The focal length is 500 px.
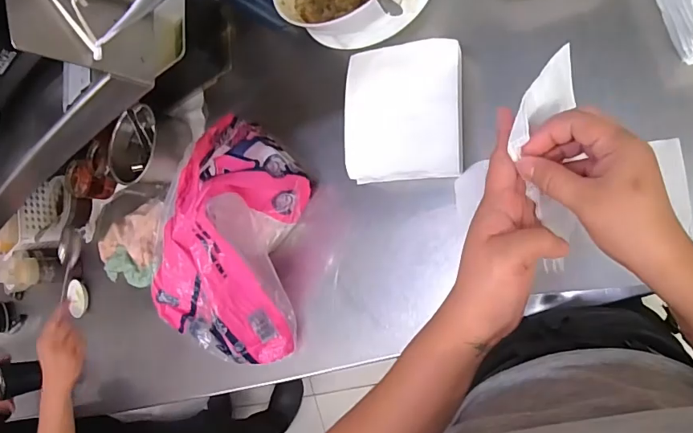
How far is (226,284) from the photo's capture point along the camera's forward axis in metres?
0.569

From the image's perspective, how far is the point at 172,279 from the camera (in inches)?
24.70

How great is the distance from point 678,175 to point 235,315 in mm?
530

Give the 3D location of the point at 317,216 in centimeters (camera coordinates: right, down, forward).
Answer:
(-3.7, -0.1, 63.1)

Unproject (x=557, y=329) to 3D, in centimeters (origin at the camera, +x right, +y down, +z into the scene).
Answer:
(17.6, 9.3, 38.0)

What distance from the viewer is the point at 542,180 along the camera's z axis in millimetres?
301

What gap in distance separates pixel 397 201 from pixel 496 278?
0.970ft

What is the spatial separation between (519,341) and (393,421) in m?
0.127

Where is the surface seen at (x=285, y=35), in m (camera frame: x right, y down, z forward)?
(-0.099, -0.273, 0.709)

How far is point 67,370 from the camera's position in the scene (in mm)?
637

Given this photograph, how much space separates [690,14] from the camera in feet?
1.176

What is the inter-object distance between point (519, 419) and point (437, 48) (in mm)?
393

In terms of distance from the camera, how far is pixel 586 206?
0.902 feet

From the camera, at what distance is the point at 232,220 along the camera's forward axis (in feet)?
1.859

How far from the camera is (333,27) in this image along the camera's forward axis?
60.9cm

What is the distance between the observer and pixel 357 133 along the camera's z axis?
541 mm
